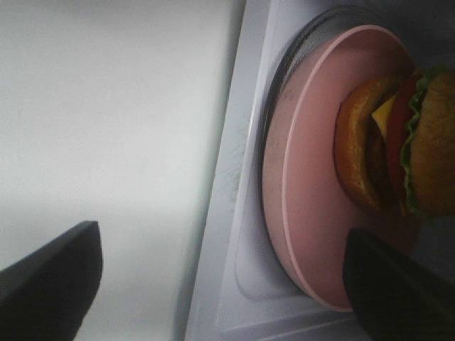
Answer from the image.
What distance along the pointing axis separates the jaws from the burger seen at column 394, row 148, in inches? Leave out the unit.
4.7

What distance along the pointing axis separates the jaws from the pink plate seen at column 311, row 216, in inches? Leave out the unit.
5.4

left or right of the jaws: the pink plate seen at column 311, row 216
right

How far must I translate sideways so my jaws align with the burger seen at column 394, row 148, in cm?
right 10.5

